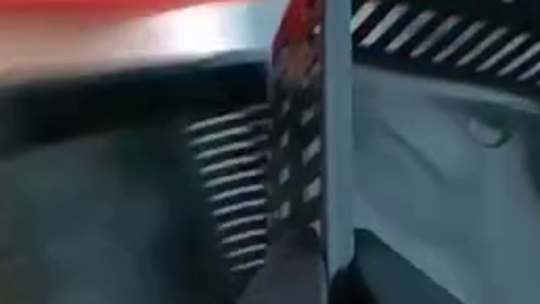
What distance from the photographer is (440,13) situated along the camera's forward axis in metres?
0.181

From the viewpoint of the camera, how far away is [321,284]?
3.40 inches

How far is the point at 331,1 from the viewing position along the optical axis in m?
0.120

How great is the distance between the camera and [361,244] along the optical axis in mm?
98

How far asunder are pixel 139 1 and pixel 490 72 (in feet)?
1.005

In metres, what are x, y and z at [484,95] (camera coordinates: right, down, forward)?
(0.065, -0.017, 0.210)

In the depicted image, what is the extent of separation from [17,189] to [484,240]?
295 millimetres

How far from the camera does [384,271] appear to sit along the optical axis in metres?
0.089

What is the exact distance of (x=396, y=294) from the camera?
8.3cm

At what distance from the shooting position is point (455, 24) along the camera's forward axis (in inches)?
7.29

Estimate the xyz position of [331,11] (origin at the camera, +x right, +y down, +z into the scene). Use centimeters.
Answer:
(1.1, -2.4, 11.9)

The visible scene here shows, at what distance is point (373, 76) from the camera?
0.637 ft

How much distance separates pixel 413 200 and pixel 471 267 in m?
0.025

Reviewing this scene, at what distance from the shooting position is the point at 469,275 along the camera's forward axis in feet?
0.612

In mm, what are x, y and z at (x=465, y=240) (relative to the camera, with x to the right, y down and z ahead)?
(54, 24, 190)
